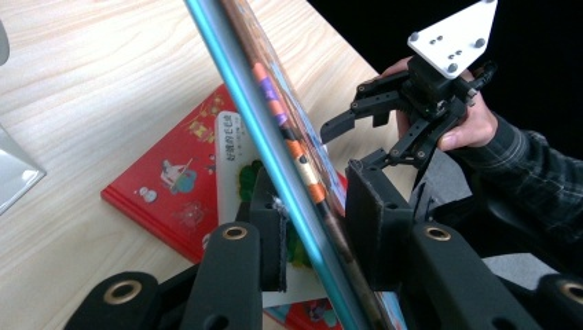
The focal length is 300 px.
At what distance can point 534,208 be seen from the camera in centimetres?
39.3

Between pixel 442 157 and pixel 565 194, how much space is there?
1.345 metres

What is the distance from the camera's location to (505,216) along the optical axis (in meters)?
0.391

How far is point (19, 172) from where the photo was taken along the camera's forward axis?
20.6 cm

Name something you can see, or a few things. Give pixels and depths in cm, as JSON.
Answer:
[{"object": "red book", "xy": [172, 186], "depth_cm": 24.7}]

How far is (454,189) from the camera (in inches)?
61.72

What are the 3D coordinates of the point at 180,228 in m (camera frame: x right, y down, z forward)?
(-0.088, 0.051, 0.236)

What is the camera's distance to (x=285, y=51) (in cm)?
41.7

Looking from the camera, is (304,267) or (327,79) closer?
(304,267)

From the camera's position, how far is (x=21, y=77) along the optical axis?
0.764 ft

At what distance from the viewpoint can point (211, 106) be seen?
0.300 metres

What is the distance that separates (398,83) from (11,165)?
32.9 cm

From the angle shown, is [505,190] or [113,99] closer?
[113,99]

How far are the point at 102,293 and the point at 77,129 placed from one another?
236 millimetres

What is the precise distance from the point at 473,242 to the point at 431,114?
29.9 centimetres

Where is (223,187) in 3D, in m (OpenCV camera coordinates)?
(-0.059, 0.019, 0.259)

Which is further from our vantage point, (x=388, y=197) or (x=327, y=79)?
(x=327, y=79)

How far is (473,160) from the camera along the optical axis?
36.1 cm
